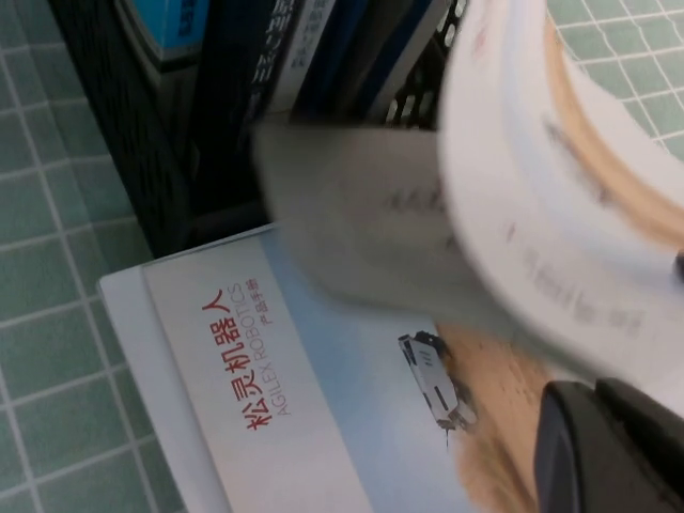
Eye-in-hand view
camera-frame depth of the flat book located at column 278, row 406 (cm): 30
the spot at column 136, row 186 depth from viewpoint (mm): 364
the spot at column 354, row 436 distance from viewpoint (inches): 12
